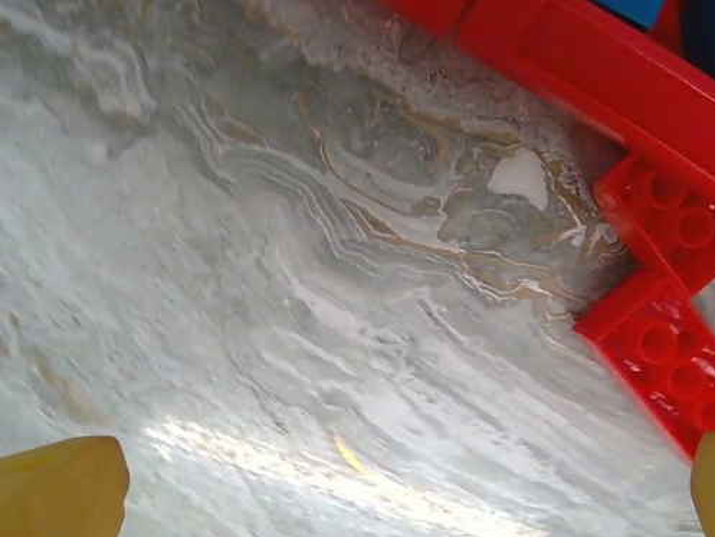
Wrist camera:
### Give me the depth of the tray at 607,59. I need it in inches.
5.6 inches

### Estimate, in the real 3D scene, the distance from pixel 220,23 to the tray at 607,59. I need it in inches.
4.7 inches

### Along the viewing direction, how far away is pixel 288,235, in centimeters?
19.0 centimeters

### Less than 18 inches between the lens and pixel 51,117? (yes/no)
yes

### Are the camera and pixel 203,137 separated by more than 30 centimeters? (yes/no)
no

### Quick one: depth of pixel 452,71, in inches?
7.2 inches

